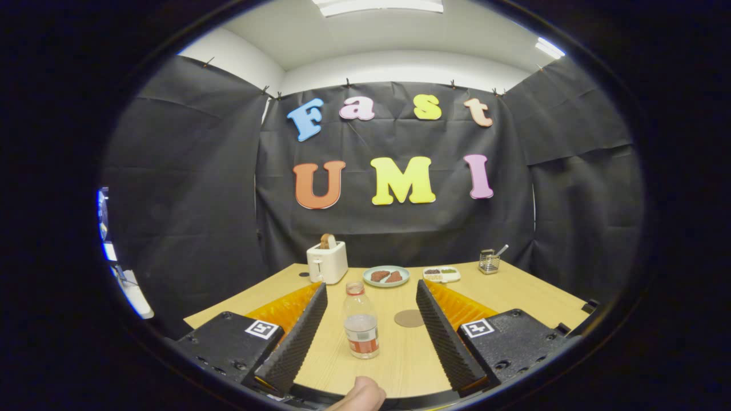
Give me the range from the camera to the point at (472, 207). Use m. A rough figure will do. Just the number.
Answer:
0.94
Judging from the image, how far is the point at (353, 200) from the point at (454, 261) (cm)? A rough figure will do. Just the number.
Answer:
71
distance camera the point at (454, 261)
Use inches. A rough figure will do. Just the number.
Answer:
37
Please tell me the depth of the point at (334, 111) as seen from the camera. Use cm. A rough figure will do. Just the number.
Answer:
107
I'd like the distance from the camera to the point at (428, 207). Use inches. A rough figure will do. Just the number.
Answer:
39
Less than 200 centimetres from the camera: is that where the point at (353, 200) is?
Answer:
Yes.
